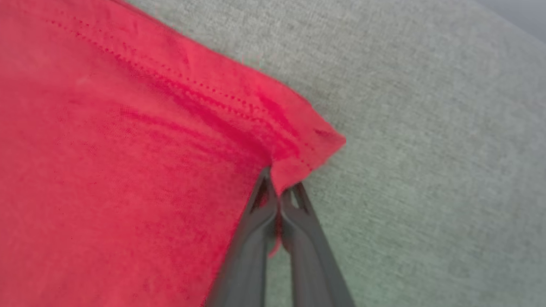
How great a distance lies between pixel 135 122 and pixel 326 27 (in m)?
0.096

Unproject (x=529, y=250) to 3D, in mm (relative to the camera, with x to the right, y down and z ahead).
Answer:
(126, 48, 123)

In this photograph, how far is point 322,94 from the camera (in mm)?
122

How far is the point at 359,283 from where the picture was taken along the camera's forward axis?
116 mm

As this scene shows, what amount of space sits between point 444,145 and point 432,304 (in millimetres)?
74

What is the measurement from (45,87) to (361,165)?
0.140 meters

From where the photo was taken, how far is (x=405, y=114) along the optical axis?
0.409ft

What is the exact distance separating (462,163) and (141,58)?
153 mm

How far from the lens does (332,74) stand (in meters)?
0.124

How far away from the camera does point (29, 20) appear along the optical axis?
0.365 feet

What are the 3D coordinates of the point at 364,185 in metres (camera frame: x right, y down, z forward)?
(0.042, 0.014, 0.120)

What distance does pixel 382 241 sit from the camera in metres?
0.119

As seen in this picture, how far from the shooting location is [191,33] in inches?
4.70

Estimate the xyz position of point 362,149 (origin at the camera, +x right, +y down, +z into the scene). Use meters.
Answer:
(0.041, -0.002, 0.121)

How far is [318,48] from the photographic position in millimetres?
124

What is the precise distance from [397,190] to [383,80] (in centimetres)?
5.2

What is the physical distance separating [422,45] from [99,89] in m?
0.149

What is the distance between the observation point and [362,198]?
4.70 inches
